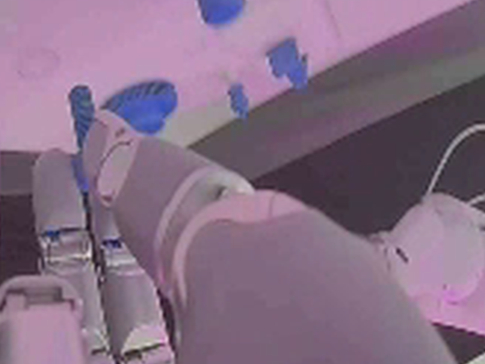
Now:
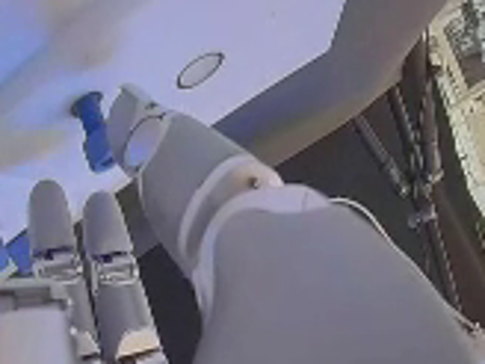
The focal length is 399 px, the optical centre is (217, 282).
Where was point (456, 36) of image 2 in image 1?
out of view
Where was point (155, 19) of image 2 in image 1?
out of view
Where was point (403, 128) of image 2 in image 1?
out of view
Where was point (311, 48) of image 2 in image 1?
out of view
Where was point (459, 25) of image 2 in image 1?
out of view
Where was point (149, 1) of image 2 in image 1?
out of view
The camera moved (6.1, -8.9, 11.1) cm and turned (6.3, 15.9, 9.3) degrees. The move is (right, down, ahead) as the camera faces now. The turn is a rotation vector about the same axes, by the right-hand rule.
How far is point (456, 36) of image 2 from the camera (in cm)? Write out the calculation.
Same point in image 1: out of view, so can't triangulate
Estimated depth ≈ 268.8 cm
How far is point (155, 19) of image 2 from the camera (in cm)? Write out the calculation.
Same point in image 1: out of view, so can't triangulate
Estimated depth ≈ 11.1 cm
